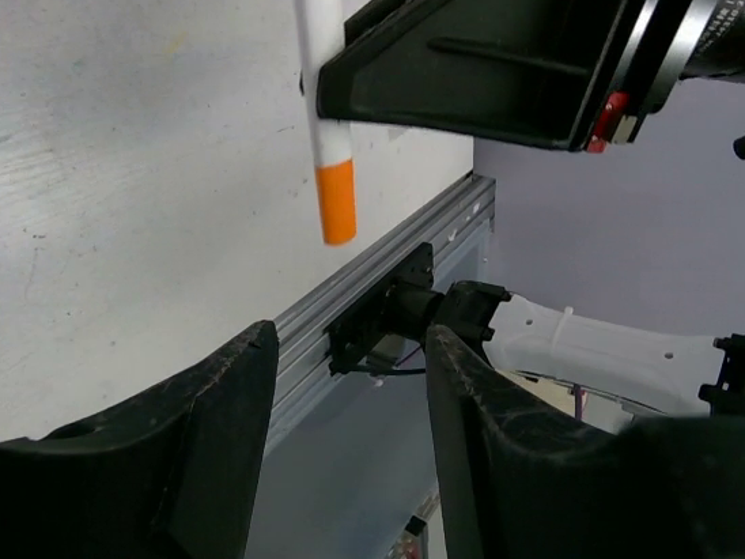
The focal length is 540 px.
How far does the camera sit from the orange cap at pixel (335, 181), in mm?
165 mm.
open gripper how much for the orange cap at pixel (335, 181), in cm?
1.1 cm.
